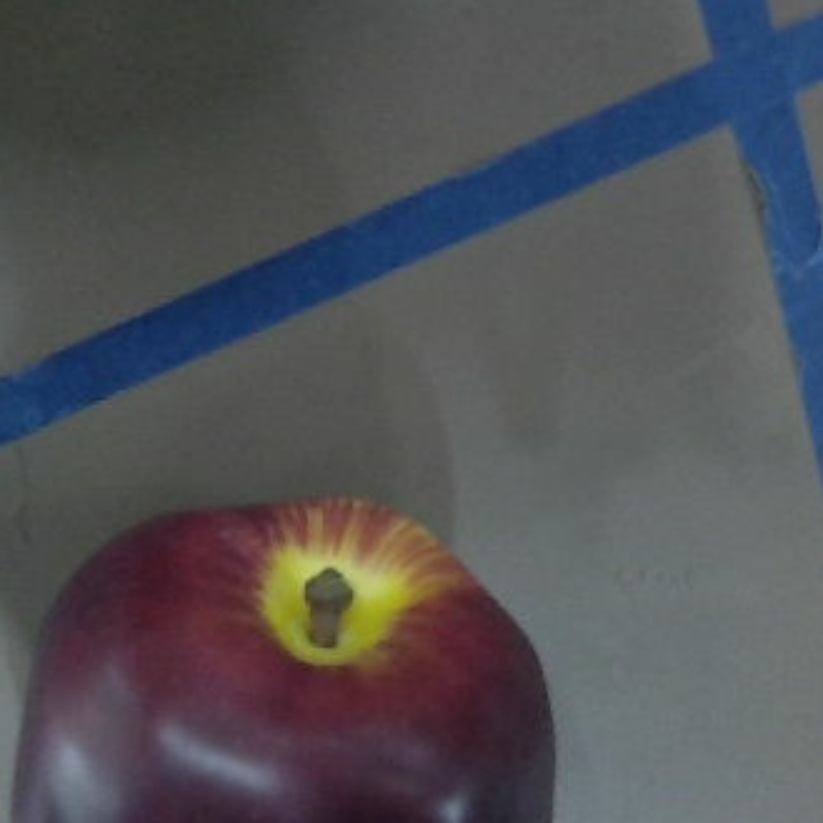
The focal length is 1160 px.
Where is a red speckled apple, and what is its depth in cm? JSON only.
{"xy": [283, 774], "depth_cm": 13.7}
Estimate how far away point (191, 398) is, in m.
0.176
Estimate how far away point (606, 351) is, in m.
0.184
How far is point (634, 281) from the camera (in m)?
0.181
